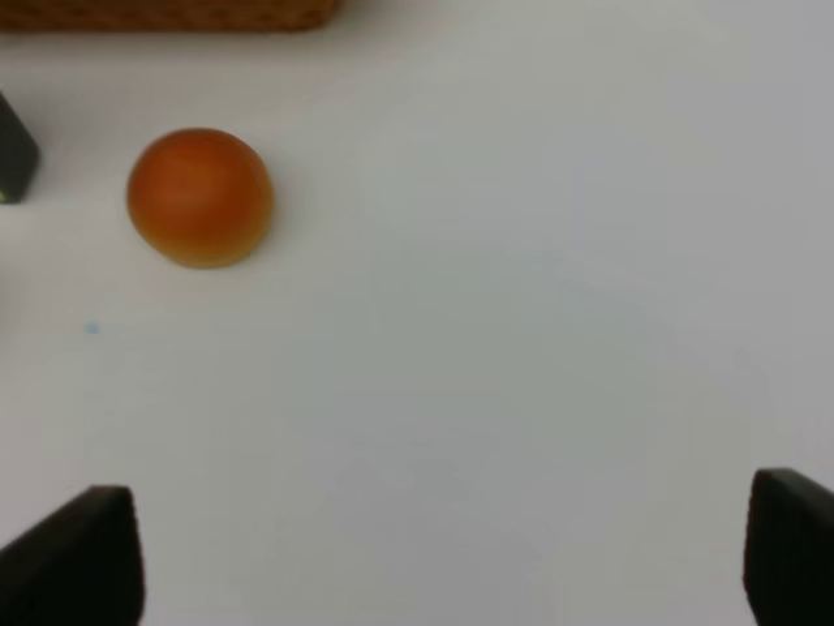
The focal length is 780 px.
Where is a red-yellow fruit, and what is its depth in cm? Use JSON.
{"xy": [200, 194], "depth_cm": 34.6}
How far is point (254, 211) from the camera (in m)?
0.36
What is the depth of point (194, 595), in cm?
32.4
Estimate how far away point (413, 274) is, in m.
0.39
